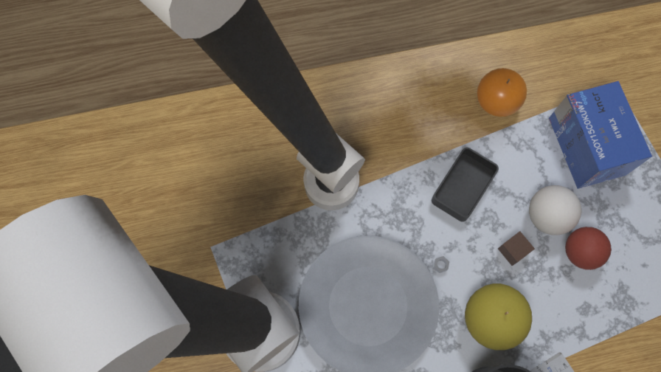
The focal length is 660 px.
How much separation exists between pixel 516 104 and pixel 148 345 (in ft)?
2.326

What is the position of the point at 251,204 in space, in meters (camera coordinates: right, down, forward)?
(-0.111, 0.026, 0.923)

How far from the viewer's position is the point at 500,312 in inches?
31.47

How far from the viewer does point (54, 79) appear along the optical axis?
1712mm

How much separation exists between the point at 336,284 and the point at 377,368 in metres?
0.121

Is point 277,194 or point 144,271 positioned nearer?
point 144,271

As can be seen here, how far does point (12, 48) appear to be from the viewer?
1739 millimetres

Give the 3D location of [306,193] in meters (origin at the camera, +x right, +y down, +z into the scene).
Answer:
(-0.033, 0.011, 0.917)

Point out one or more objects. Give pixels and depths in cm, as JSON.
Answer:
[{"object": "ball", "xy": [588, 248], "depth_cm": 84.3}, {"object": "tray", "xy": [465, 184], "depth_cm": 92.2}, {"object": "box", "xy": [599, 134], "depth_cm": 85.7}, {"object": "plate", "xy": [369, 305], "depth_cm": 87.5}]

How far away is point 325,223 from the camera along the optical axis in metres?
0.912

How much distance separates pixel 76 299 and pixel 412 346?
2.001 ft

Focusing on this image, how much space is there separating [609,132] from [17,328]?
0.763 metres

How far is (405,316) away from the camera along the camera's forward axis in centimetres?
87.1

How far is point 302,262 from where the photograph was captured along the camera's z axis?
0.897 meters

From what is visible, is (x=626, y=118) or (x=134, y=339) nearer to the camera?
(x=134, y=339)

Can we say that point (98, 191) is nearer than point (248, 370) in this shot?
No

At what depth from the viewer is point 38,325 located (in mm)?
301

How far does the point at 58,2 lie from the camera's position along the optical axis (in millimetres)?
1777
